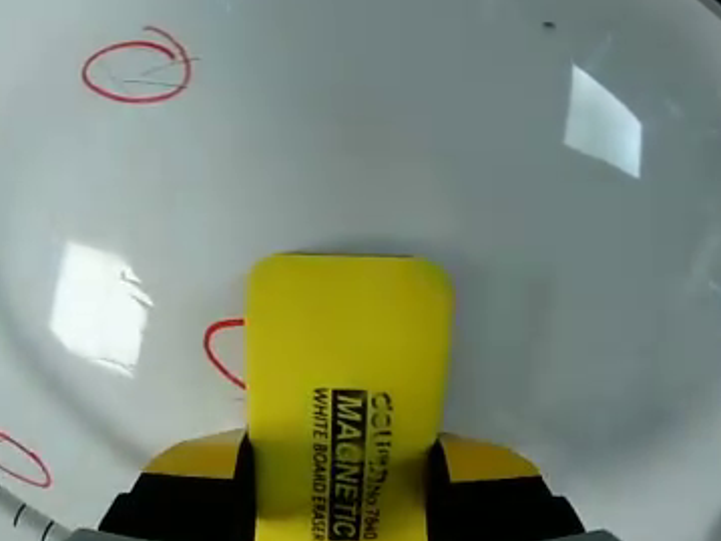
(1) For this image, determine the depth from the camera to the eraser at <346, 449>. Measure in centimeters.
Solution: 9.2
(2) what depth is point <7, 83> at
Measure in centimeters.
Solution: 11.3
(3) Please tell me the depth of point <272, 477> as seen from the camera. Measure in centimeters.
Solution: 9.0
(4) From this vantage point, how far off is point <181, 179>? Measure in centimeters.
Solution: 12.0
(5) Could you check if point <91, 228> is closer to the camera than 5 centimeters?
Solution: No.
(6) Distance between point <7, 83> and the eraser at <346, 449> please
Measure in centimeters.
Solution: 18.2
